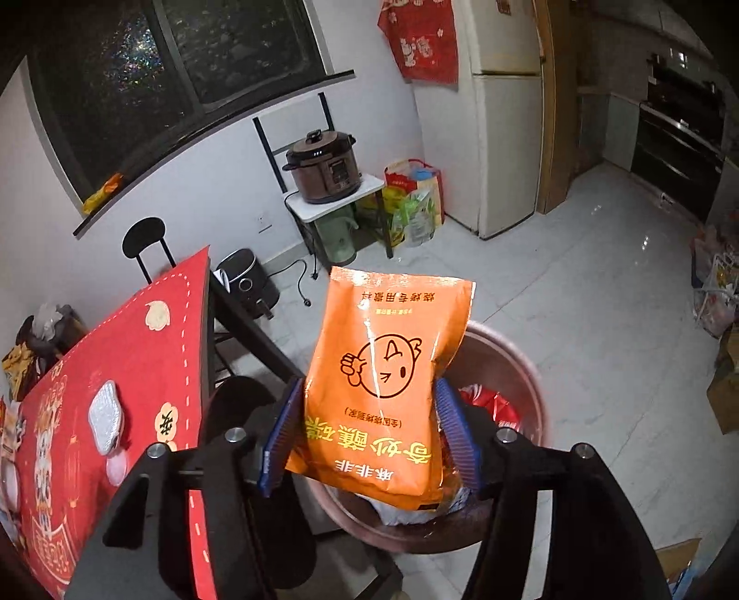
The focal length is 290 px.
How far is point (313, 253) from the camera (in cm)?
158.4
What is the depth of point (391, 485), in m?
0.090
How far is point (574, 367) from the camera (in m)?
0.865
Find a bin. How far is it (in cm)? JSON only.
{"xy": [522, 365], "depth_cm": 26.3}
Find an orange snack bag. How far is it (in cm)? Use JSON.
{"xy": [384, 393], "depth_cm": 10.7}
